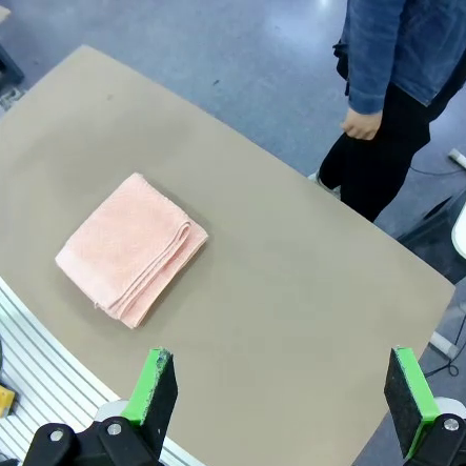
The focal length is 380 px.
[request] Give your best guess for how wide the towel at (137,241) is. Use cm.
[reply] approx. 23.7 centimetres
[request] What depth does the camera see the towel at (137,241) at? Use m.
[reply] approx. 0.692 metres
